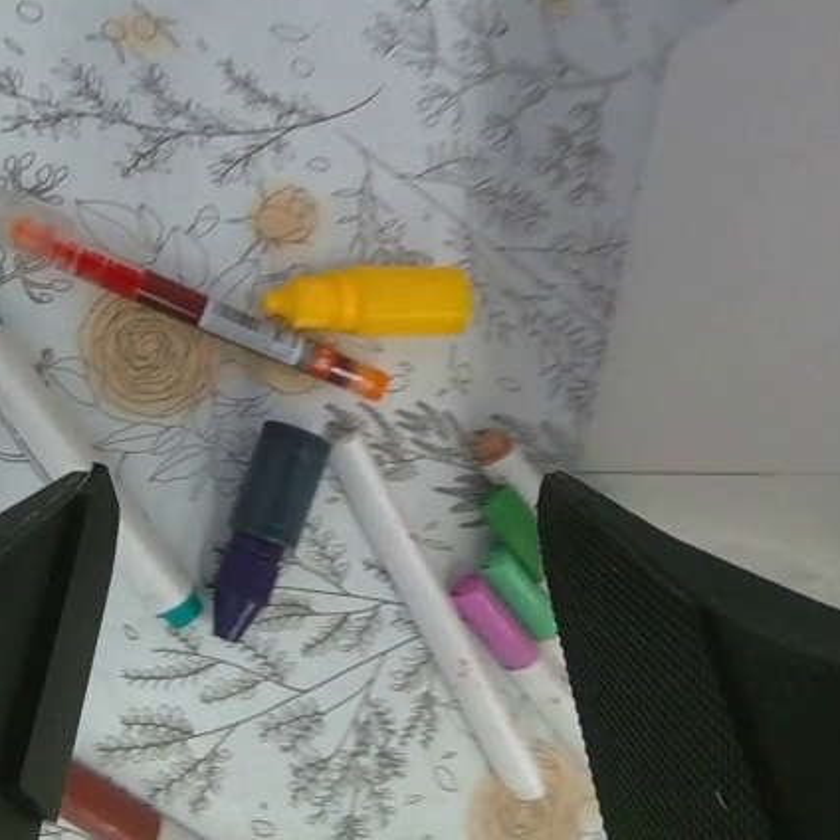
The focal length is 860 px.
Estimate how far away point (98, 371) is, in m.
0.231
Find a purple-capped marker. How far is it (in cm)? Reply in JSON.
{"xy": [486, 613], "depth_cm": 25.3}
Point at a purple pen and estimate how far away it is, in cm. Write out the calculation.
Location: (286, 462)
Edge pixels: (223, 639), (300, 428)
Apparent span = √((300 - 223)² + (639 - 428)²) = 225 px
Actual span ≈ 5.9 cm
Depth = focal length · actual span / apparent span = 860 · 5.9 / 225 = 22.6 cm
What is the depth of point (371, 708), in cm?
24.8
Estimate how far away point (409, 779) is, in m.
0.250
